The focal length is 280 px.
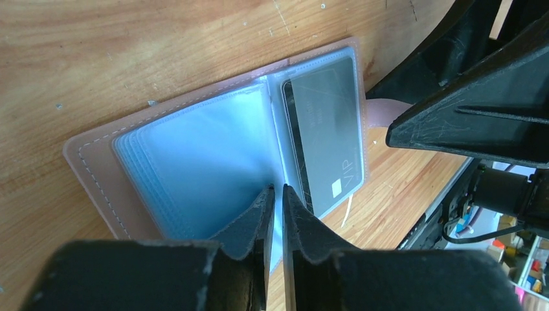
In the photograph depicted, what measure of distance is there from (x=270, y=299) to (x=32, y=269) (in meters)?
0.129

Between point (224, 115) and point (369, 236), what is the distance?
7.62 inches

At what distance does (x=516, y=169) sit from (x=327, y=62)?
1.396 feet

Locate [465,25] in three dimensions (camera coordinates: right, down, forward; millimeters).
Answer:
(112, -80, 167)

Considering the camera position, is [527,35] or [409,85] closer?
[527,35]

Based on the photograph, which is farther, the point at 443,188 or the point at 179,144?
the point at 443,188

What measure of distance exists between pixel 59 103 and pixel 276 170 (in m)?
0.093

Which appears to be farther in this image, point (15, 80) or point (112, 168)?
point (112, 168)

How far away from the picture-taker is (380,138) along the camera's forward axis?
0.224 metres

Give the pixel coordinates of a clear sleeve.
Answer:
[207, 149]

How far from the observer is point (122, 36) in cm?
9.3

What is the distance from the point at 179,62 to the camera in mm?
108

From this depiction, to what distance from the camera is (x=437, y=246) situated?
39.3 cm

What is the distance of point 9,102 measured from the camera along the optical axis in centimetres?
7.9

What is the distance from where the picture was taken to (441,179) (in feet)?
1.152

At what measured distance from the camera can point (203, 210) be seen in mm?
121

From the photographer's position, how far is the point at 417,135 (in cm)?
14.5

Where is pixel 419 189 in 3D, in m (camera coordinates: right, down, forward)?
(0.156, 0.035, 0.309)
